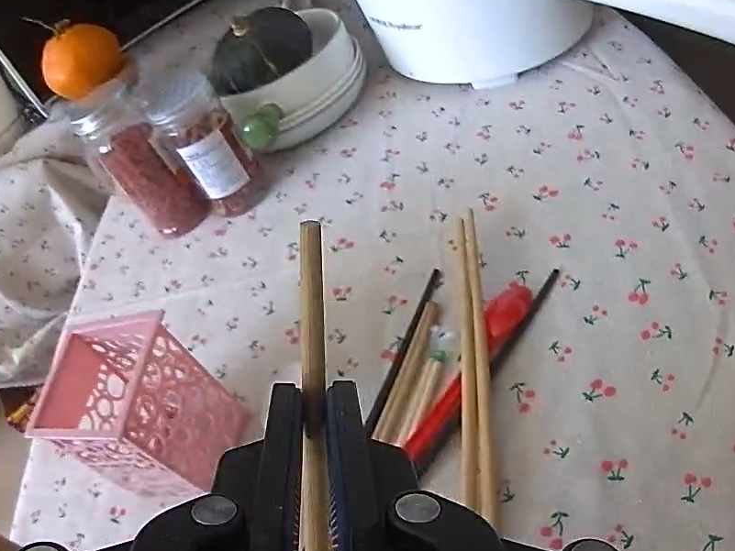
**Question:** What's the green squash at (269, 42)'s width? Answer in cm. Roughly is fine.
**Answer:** 10

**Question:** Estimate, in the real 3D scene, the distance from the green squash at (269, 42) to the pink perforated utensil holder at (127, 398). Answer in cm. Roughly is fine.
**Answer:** 36

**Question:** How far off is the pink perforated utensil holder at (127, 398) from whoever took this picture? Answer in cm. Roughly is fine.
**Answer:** 25

